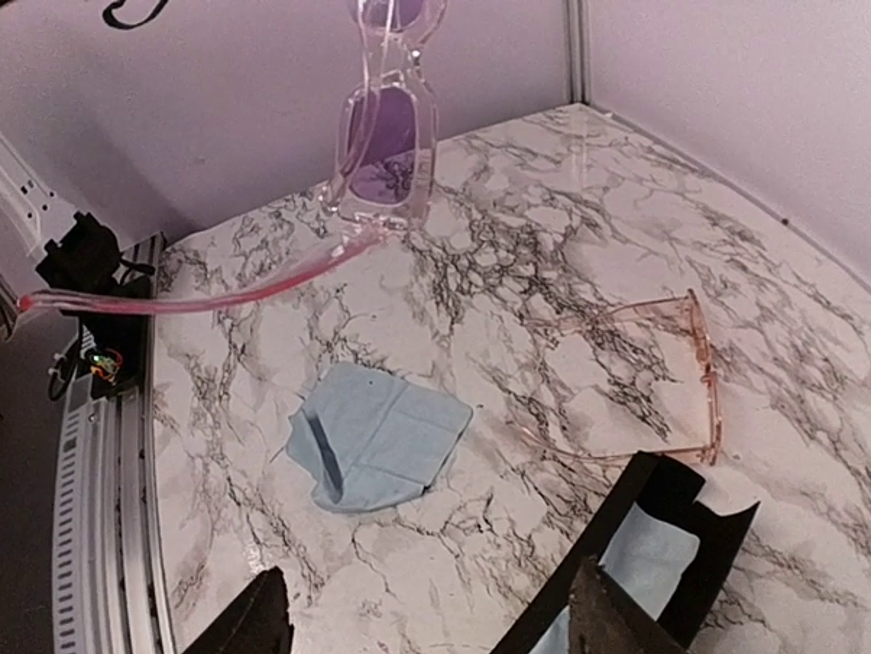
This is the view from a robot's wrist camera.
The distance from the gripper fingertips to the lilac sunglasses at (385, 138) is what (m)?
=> Around 0.161 m.
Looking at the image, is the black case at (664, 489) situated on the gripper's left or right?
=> Right.
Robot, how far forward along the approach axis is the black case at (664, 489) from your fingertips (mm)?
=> Around 156 mm.
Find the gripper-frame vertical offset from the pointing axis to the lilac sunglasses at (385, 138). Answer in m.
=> Up by 0.079 m.
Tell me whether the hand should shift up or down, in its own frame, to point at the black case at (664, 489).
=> Down.
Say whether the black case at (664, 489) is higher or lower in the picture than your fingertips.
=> Higher.
